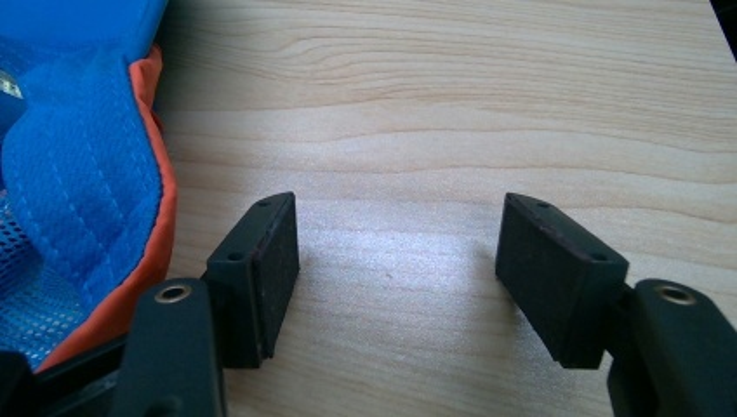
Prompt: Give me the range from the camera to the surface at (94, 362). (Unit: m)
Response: 0.058m

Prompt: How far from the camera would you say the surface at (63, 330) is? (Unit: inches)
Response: 3.7in

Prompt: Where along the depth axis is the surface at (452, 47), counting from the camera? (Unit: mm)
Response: 157mm

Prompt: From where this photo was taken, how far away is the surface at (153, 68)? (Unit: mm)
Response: 107mm

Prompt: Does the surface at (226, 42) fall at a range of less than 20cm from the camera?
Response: Yep

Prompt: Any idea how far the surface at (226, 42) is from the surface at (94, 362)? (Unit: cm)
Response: 13.5cm

